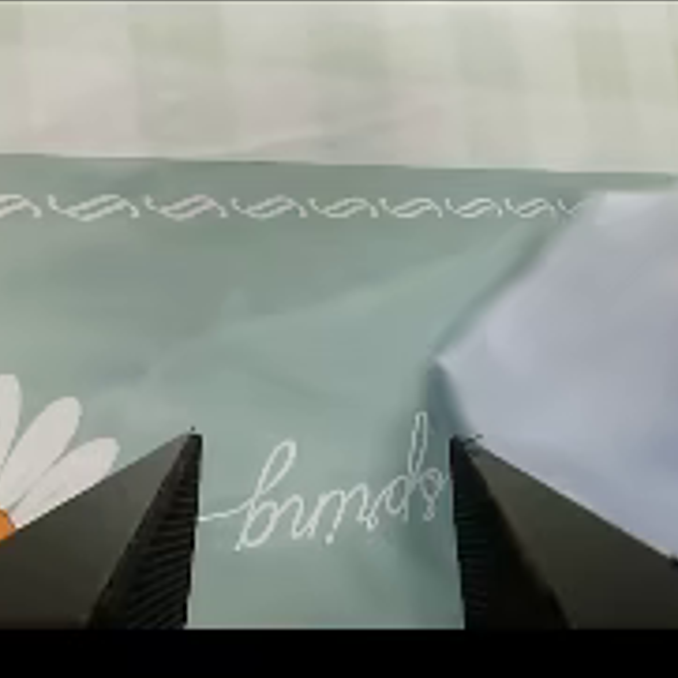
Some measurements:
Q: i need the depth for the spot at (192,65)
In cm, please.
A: The z-distance from the camera to the spot at (192,65) is 34.6 cm.
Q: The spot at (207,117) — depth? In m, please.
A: The spot at (207,117) sits 0.346 m from the camera.
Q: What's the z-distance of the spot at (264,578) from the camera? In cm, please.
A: In this image, the depth of the spot at (264,578) is roughly 33.0 cm.
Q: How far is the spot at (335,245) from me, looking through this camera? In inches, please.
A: The camera sees the spot at (335,245) at a depth of 14.5 in.
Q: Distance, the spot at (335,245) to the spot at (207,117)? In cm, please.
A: In the real scene, the spot at (335,245) and the spot at (207,117) are separated by 7.1 cm, point to point.
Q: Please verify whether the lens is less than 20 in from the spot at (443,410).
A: yep
